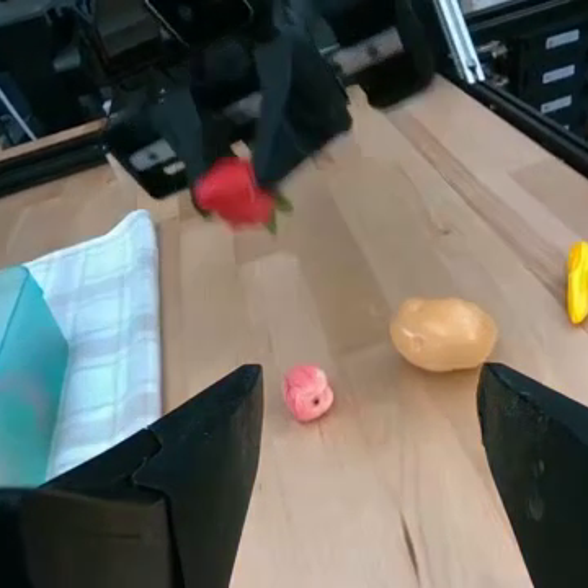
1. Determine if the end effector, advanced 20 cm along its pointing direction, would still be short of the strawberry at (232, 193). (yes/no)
No.
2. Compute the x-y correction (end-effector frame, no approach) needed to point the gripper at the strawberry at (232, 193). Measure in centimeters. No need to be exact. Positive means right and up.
[-5, 2]
